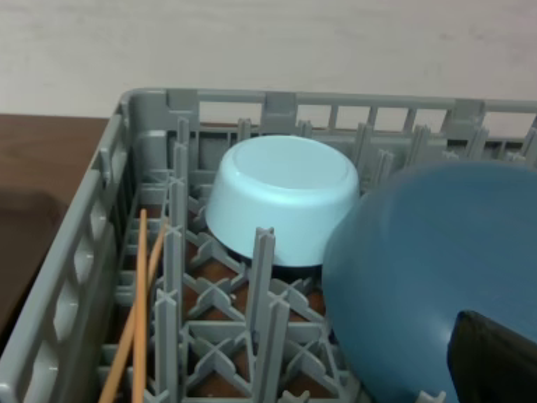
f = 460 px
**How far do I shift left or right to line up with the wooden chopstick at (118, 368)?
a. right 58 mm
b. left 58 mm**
b

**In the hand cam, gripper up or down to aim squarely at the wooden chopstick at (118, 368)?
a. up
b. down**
b

